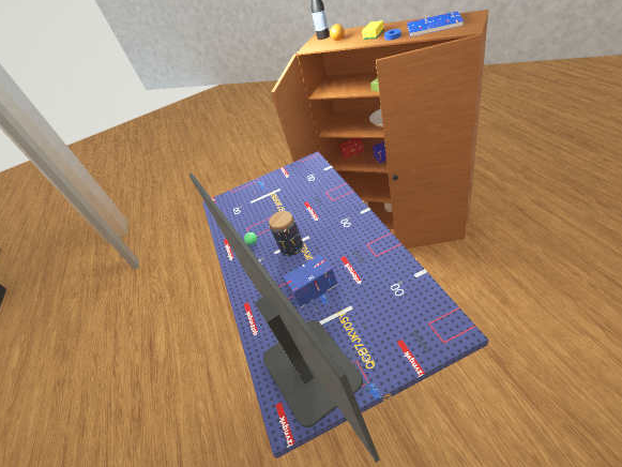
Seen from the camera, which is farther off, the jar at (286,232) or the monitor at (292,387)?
The jar.
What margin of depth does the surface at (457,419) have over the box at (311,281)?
0.487 m.
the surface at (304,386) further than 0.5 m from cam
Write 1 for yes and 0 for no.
1
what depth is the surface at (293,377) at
0.832 m.
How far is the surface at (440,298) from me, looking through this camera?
0.897 m.
